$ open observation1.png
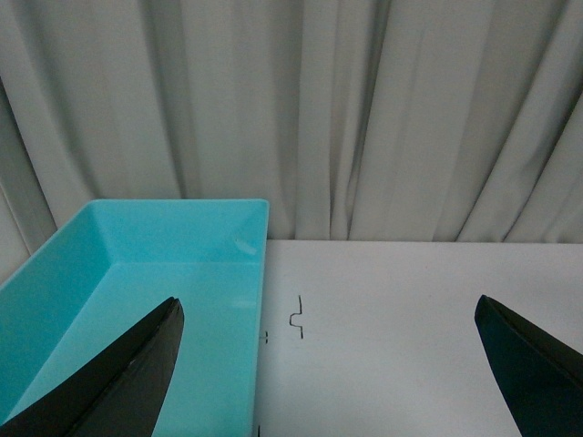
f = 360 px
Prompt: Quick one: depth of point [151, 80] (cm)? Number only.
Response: 43.2

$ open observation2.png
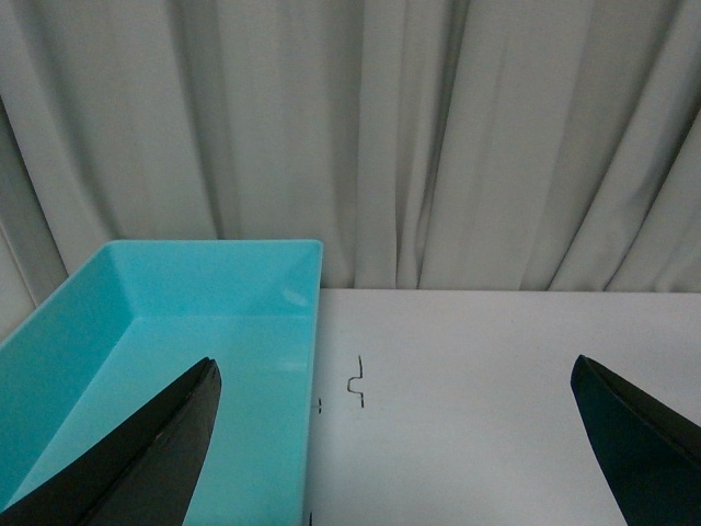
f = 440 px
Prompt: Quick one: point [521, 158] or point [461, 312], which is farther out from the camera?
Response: point [461, 312]

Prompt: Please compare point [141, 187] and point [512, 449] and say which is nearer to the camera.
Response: point [512, 449]

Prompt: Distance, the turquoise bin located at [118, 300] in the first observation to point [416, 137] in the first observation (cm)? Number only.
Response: 43.6

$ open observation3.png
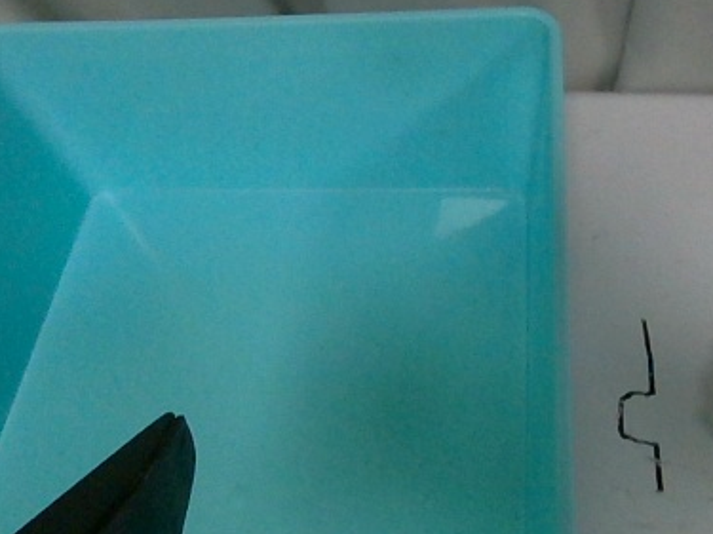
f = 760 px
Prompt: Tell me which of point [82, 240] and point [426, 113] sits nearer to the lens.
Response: point [426, 113]

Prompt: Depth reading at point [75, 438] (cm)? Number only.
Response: 33.0

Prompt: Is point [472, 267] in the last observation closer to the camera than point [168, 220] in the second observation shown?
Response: yes

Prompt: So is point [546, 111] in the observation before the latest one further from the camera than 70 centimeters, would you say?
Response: no

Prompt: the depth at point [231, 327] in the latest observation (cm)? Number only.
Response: 34.7

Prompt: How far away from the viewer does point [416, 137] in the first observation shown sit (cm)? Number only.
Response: 47.0

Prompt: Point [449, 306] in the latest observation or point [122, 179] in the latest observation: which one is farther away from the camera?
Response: point [122, 179] in the latest observation

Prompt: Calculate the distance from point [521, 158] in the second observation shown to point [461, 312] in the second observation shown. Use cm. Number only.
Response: 19.3

